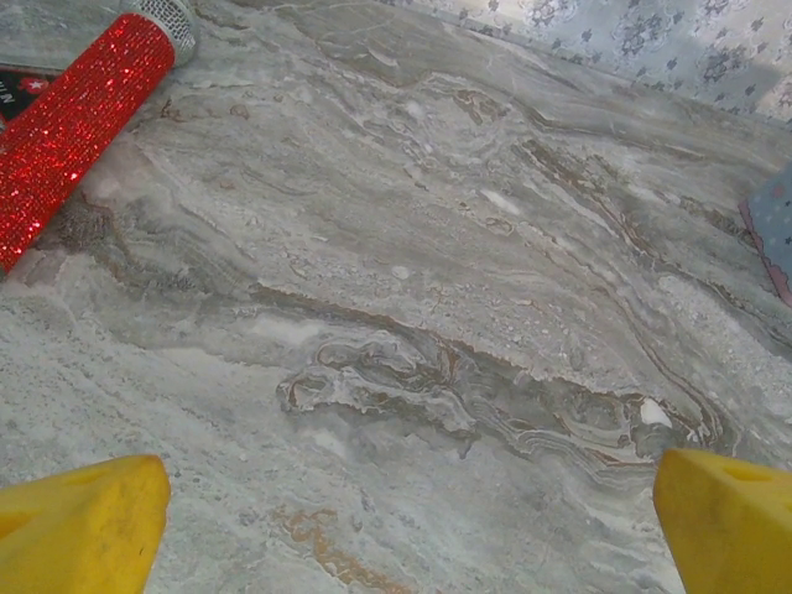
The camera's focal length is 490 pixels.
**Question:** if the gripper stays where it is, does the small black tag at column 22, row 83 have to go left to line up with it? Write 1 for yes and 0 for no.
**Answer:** 0

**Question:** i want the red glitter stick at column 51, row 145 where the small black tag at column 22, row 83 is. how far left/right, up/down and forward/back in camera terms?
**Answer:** 5 centimeters to the left, 5 centimeters up and 5 centimeters forward

